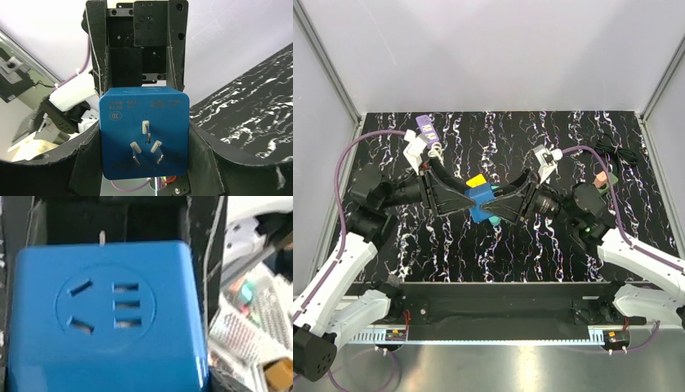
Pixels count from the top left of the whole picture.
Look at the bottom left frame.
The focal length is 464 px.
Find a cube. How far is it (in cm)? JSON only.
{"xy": [107, 345], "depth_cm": 13.7}
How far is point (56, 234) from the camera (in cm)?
23.0
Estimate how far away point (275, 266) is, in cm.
143.5
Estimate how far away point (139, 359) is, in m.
0.14
